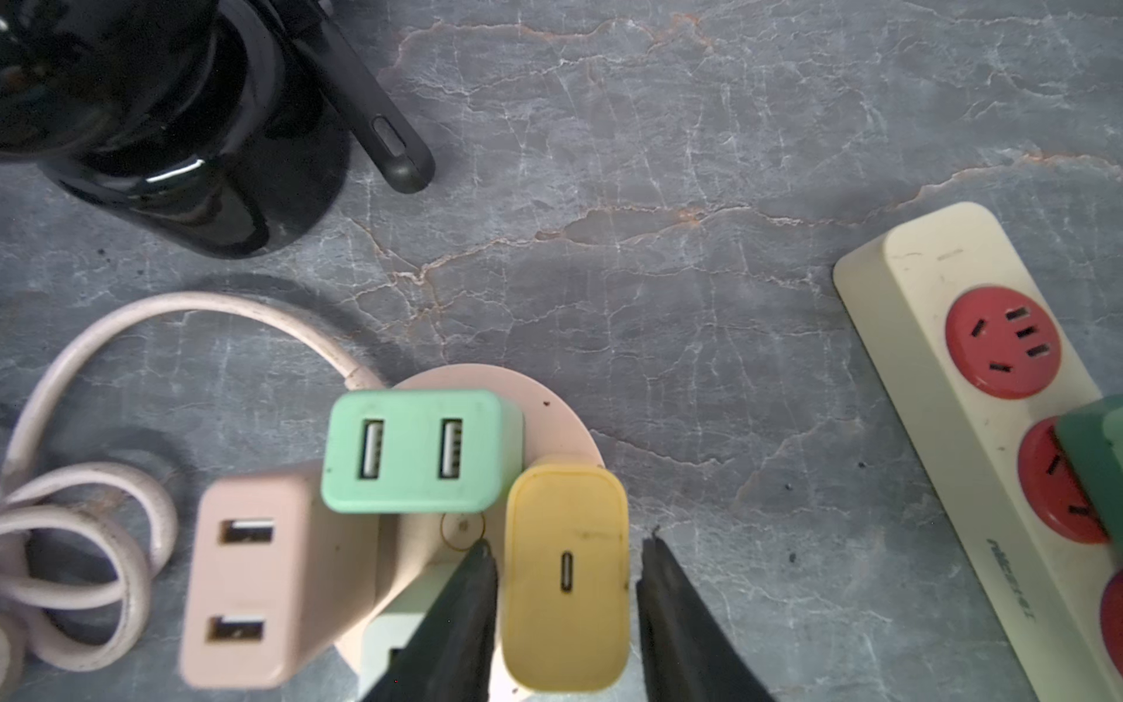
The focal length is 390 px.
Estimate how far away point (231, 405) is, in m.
0.166
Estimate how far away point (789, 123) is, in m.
0.187
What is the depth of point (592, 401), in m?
0.164
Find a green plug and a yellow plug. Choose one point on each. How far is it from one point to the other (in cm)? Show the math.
Green plug: pixel (419, 449), depth ≈ 8.8 cm
Yellow plug: pixel (565, 584), depth ≈ 8.2 cm
Offset across the image ≈ 4.1 cm
Depth offset = 8.8 − 8.2 = 0.6 cm
Straight-line distance = √(offset across the image² + depth offset²) = √(4.1² + 0.6²) = 4.1 cm
